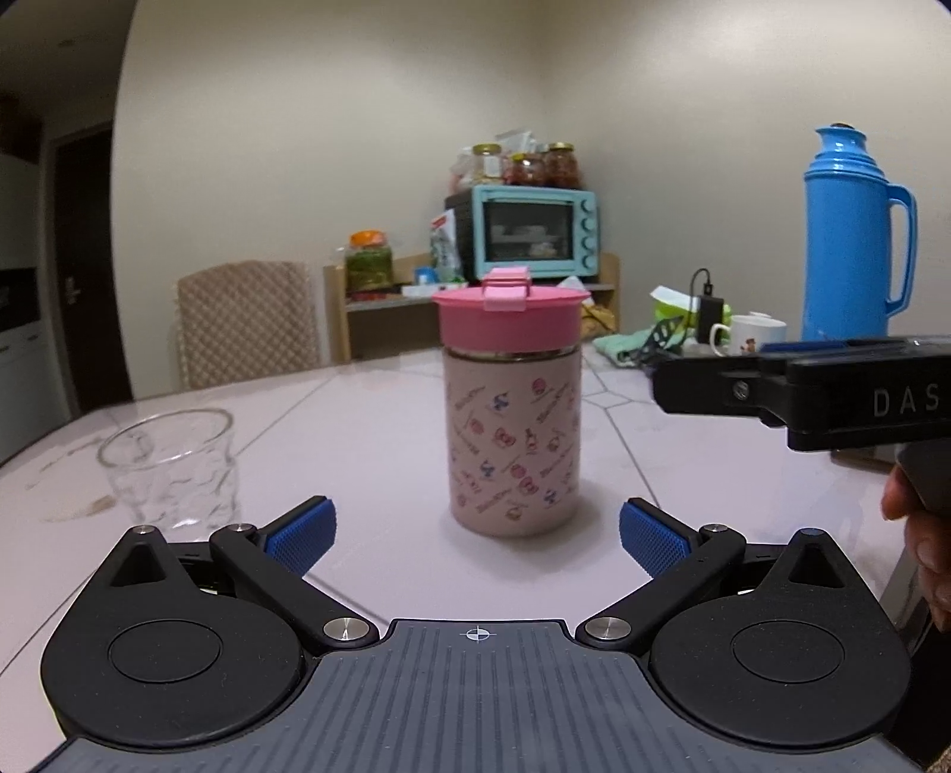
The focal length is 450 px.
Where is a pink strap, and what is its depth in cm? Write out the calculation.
Pixel: (506, 288)
Endpoints: (483, 290), (529, 288)
Apparent span = √((529 − 483)² + (290 − 288)²) = 46 px
Actual span ≈ 2.3 cm
Depth = focal length × actual span ÷ apparent span = 450 × 2.3 ÷ 46 = 22.5 cm
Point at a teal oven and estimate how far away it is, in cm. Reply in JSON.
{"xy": [542, 229], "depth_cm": 137.3}
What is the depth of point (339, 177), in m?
1.288
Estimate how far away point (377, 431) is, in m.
0.434
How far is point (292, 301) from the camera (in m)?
1.223
